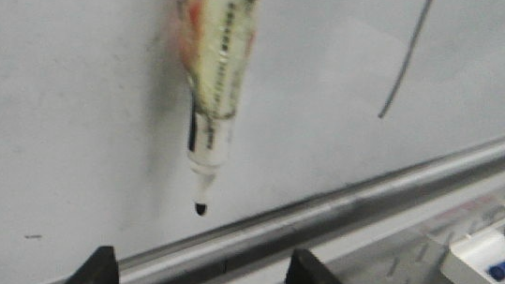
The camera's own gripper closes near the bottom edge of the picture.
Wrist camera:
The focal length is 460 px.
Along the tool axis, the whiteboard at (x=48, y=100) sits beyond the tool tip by 1.7 inches.
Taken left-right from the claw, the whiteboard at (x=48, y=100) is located 1.9 inches left.
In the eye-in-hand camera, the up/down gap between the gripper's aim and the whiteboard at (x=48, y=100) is 1.4 inches up.
